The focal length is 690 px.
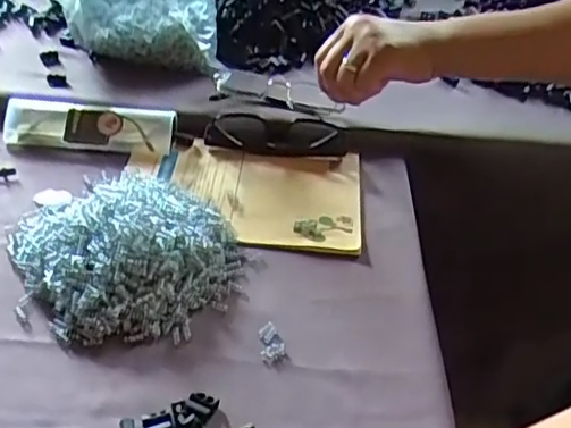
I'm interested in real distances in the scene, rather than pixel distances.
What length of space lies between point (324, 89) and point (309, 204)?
4.93 inches

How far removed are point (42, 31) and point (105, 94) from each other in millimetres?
164

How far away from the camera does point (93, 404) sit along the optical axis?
433mm

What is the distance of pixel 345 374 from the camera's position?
18.09 inches

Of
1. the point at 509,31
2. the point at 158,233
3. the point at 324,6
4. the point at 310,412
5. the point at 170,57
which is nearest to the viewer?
the point at 310,412

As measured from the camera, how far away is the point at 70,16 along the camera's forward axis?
2.346 feet

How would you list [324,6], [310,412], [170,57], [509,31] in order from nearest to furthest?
[310,412] → [509,31] → [170,57] → [324,6]

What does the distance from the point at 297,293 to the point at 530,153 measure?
317 mm

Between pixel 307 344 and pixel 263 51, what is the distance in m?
0.401

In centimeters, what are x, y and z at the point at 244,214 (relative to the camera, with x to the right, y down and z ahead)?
(-3.5, 0.0, 57.9)

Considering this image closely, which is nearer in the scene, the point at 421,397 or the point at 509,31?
the point at 421,397

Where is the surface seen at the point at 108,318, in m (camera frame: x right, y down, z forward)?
(-0.121, 0.072, 0.467)

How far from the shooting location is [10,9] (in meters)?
0.804

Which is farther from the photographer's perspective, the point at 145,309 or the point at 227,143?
the point at 227,143

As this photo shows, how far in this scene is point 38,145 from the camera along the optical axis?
64.1 cm

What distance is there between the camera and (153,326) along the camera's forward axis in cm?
47.6

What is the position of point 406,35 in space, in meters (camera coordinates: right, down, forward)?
(0.107, -0.157, 0.616)

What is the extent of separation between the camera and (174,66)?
714 mm

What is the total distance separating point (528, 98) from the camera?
2.417 ft

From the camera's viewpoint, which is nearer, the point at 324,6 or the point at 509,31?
the point at 509,31

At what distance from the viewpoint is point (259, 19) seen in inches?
30.85

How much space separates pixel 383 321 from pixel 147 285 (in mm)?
173

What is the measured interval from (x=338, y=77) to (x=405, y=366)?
275mm
